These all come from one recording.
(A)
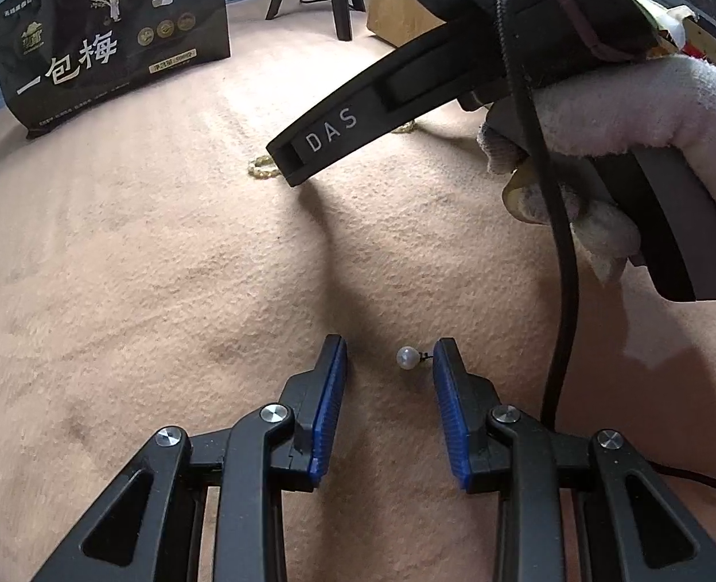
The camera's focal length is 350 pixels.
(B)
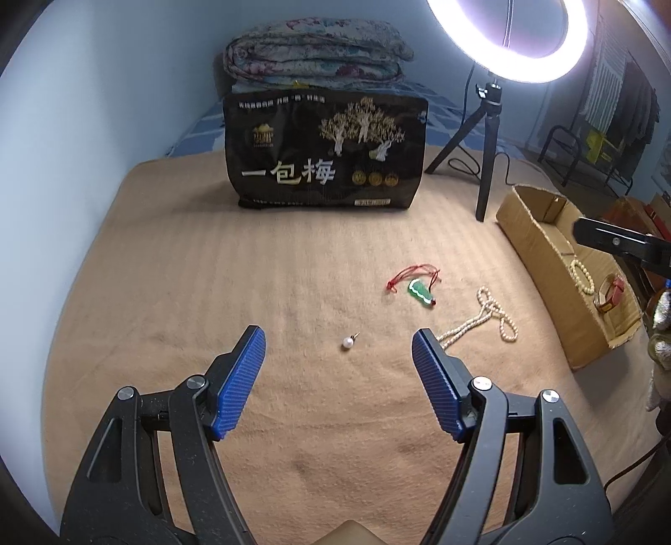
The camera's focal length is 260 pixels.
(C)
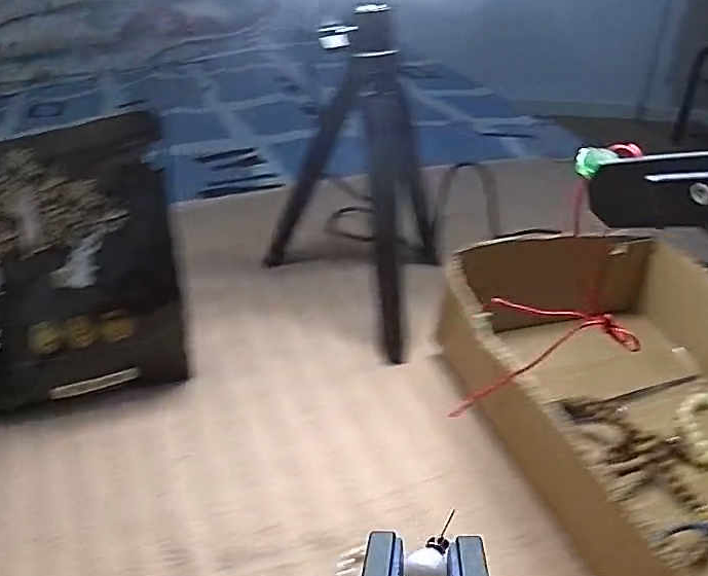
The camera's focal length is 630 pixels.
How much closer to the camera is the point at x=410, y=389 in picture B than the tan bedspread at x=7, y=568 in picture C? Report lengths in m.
0.050 metres
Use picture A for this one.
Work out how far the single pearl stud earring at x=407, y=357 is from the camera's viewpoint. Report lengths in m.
~0.123 metres
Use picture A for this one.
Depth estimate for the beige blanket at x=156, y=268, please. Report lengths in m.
~0.143 metres
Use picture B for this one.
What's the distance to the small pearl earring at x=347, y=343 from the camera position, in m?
~0.207 metres
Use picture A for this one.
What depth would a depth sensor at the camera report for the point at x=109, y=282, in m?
~0.138 metres
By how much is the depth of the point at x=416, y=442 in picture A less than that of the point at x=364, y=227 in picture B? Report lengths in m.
0.189 metres
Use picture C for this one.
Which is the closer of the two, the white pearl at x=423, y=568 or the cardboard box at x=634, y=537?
the white pearl
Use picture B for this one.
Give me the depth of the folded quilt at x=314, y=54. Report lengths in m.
~0.732 metres
